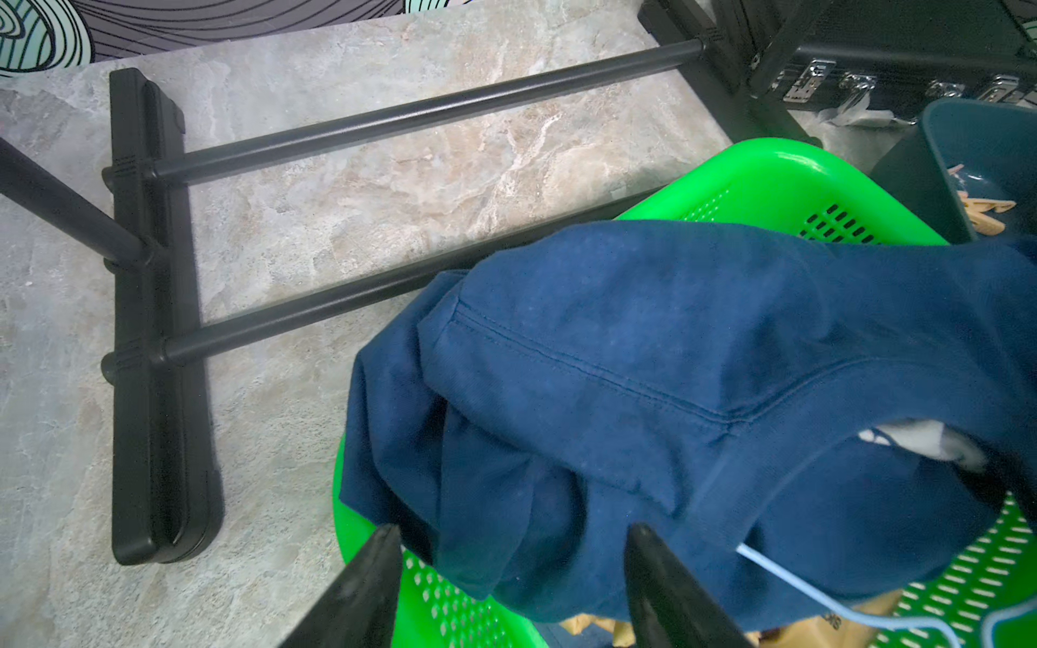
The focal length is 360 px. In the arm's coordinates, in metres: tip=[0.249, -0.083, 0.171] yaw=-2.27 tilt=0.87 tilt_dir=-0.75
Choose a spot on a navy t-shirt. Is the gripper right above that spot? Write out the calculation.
Navy t-shirt: at (672, 336)
Where the gripper would land: (504, 521)
Offset right in the picture ≈ 0.073 m
Offset up in the picture ≈ 0.069 m
Picture right, in the arm's axes = (cos(yaw), sin(yaw)) = (cos(-2.27), sin(-2.27)) = (-0.644, -0.765)
Picture up, in the arm's axes = (-sin(yaw), cos(yaw)) = (0.765, -0.644)
Move = offset right × picture right + offset up × picture up = 0.073 × (-0.644, -0.765) + 0.069 × (0.765, -0.644) = (0.006, -0.100) m
Target = tip + move = (0.249, -0.083) + (0.006, -0.100) = (0.255, -0.183) m
Distance to move = √(0.006² + (-0.100)²) = 0.100 m
Lined up (within 0.02 m)? 0.100 ≥ 0.02, so no
